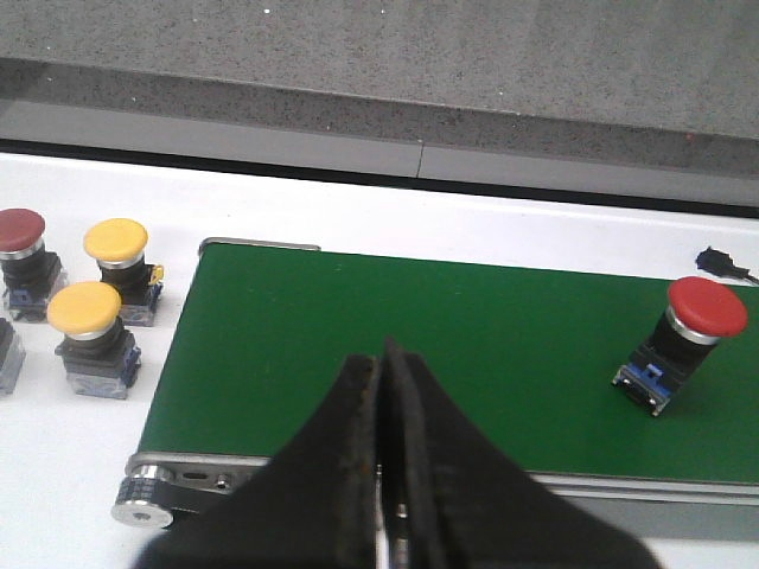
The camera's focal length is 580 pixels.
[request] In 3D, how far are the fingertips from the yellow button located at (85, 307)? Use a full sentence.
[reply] Right now, the yellow button located at (85, 307) is 27.3 centimeters from the gripper tips.
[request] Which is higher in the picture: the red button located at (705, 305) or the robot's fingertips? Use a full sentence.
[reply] In the picture, the red button located at (705, 305) appears higher than the robot's fingertips.
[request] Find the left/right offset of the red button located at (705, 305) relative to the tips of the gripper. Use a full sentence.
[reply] Taken left-right from the claw, the red button located at (705, 305) is located 16.8 centimeters right.
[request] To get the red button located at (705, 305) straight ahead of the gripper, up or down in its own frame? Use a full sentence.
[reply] To aim directly at the red button located at (705, 305), the end effector must shift, in its own frame, down.
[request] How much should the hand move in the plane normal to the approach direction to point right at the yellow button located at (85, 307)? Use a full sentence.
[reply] The alignment correction needed for the yellow button located at (85, 307) in the tool frame is 16.3 centimeters left and 7.0 centimeters down.
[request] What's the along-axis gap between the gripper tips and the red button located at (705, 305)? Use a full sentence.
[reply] In the pointing direction, the distance still to close between the jaws and the red button located at (705, 305) is 17.4 centimeters.
